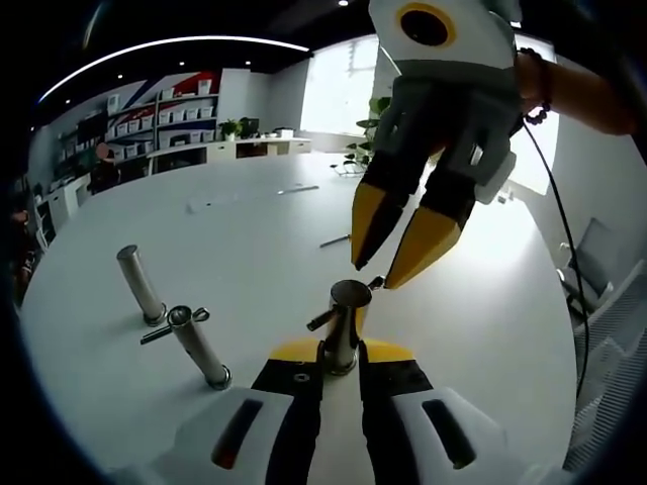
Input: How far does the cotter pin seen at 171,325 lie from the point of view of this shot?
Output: 0.065 m
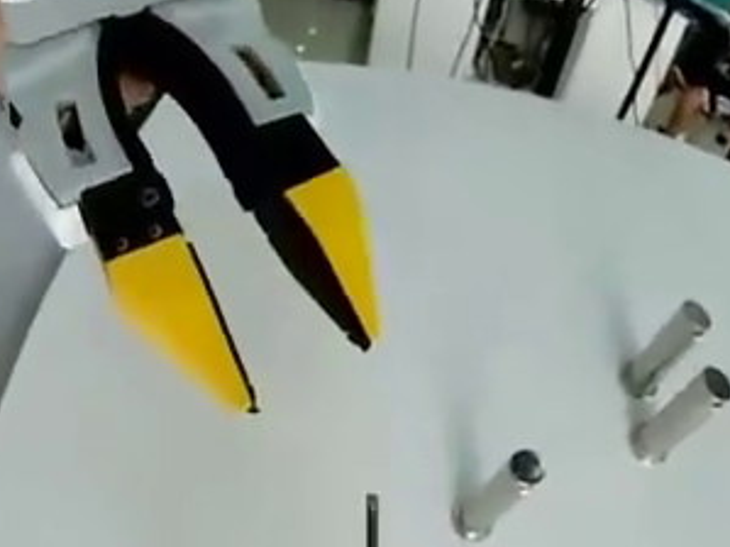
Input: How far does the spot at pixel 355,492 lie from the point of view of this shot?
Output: 0.205 m
